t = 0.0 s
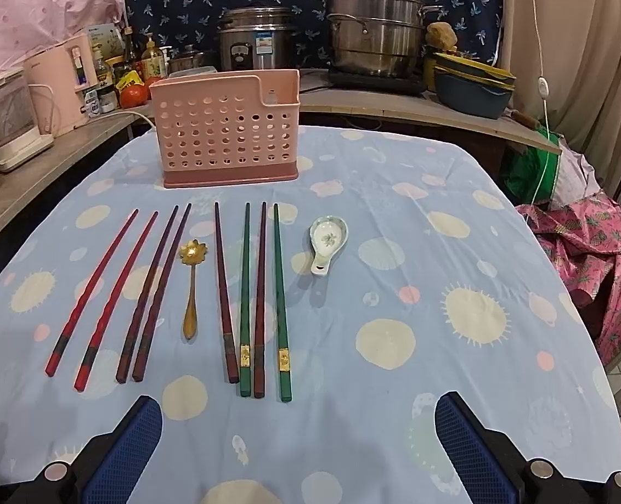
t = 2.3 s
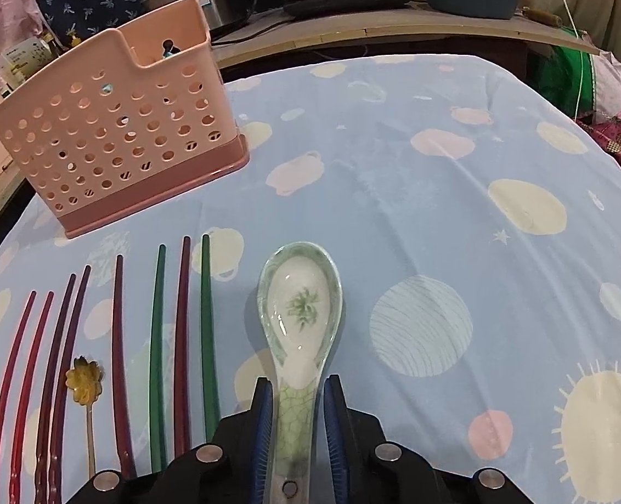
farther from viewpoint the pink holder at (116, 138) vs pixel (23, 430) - The pink holder at (116, 138).
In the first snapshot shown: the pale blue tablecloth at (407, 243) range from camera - 13.7 inches.
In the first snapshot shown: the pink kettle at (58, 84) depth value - 22.9 inches.
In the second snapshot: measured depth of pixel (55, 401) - 5.9 inches.
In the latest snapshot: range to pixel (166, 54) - 9.1 inches.
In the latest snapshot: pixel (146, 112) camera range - 8.3 inches.
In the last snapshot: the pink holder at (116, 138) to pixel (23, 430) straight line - 8.5 inches.
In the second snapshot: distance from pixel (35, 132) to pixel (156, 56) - 4.5 inches.
